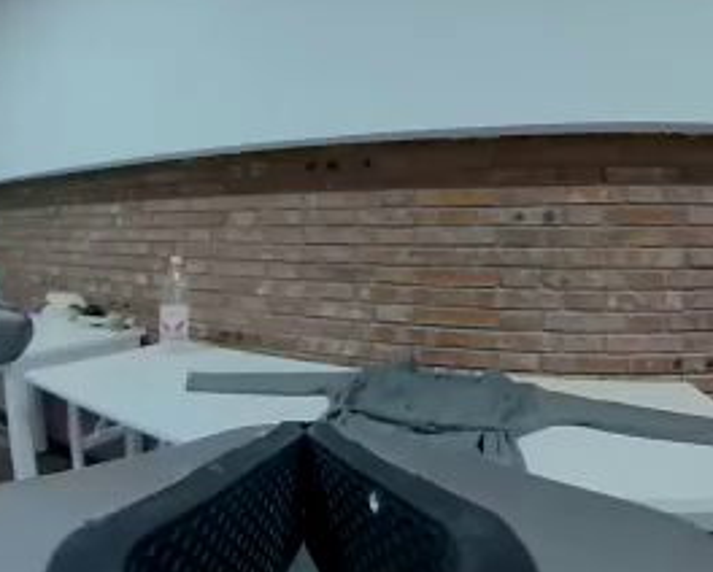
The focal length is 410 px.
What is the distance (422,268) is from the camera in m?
1.220

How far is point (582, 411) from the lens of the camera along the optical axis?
81.3 centimetres

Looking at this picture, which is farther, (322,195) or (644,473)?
(322,195)

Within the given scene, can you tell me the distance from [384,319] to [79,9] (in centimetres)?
201.3

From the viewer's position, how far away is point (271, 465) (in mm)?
94

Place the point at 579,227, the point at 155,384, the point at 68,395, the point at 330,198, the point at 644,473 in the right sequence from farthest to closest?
the point at 330,198, the point at 579,227, the point at 155,384, the point at 68,395, the point at 644,473

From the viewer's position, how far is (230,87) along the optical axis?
47.35 inches

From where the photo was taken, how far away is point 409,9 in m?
1.032

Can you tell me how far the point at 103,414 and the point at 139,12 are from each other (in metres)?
1.564

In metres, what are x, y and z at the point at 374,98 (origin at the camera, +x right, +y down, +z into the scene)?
(0.059, -0.530, 1.082)

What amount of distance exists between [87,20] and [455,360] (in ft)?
6.924

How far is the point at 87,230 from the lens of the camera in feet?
5.267

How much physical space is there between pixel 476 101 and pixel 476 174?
0.730 ft

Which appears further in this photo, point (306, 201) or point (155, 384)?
point (306, 201)

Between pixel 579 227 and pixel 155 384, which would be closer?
pixel 155 384

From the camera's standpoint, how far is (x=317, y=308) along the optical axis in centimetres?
131.4

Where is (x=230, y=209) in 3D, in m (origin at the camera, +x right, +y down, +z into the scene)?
(-0.447, -0.272, 1.389)

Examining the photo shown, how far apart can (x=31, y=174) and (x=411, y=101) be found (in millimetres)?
1772

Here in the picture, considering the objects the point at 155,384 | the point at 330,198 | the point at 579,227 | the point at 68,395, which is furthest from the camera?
the point at 330,198

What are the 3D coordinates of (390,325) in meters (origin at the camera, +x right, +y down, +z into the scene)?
(0.104, 0.120, 1.254)

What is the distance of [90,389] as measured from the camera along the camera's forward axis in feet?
2.717

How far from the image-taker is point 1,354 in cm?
15.5

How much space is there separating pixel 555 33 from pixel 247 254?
1.174 metres
